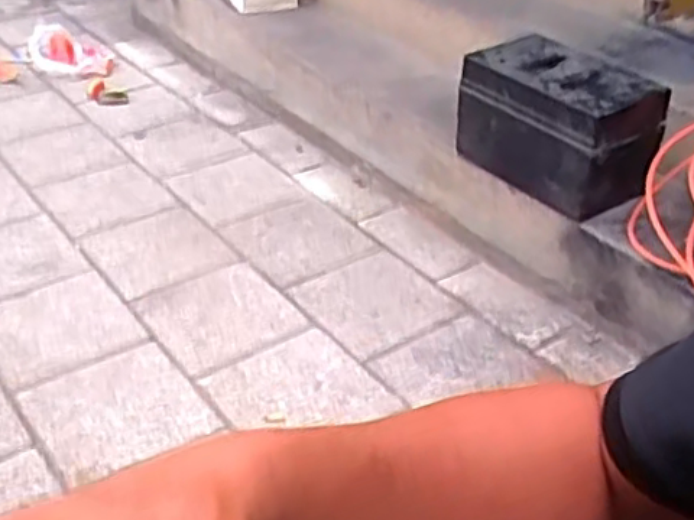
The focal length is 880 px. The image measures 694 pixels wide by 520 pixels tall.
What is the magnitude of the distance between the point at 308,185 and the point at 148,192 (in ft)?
1.140

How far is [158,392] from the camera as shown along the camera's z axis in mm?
1409

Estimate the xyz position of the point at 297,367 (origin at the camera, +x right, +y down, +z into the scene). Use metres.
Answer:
(-0.083, 0.179, 1.458)

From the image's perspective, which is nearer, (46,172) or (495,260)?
(495,260)

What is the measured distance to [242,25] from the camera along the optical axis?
2.340m

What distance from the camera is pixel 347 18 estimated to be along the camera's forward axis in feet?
6.881

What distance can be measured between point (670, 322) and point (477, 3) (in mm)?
860

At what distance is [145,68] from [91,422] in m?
1.387

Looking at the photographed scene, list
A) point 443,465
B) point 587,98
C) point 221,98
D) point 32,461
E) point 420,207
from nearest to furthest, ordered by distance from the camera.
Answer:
point 443,465 < point 32,461 < point 587,98 < point 420,207 < point 221,98

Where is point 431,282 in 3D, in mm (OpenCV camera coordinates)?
(159, 42, 1658)

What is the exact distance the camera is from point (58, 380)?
55.07 inches

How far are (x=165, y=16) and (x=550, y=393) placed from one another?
7.828 ft

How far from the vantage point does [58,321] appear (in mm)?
1502

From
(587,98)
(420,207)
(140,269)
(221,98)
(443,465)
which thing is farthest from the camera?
(221,98)

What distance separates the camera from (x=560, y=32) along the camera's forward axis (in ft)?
6.083

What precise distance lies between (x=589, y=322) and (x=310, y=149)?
817 millimetres

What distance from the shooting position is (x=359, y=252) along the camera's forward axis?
1736mm

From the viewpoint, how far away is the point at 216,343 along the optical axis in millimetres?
1493

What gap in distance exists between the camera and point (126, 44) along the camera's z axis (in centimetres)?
265.2

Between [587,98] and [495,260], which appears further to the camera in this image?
[495,260]

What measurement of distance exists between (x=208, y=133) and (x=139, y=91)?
329 millimetres

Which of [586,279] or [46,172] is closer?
[586,279]

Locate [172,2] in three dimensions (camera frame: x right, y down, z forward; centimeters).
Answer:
(-50.2, -74.3, 253.6)
